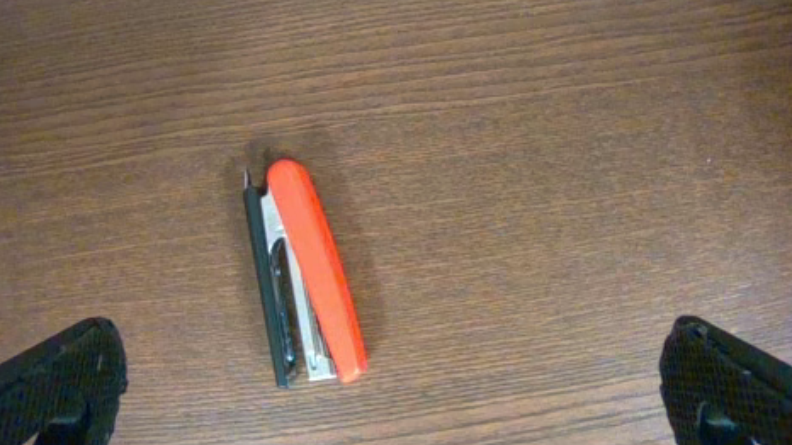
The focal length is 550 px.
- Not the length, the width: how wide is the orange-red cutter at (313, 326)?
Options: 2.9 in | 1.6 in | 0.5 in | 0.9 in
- 1.6 in
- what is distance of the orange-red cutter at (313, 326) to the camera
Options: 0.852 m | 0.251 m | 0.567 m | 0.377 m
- 0.251 m
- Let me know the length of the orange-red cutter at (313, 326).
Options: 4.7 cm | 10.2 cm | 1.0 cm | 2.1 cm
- 10.2 cm
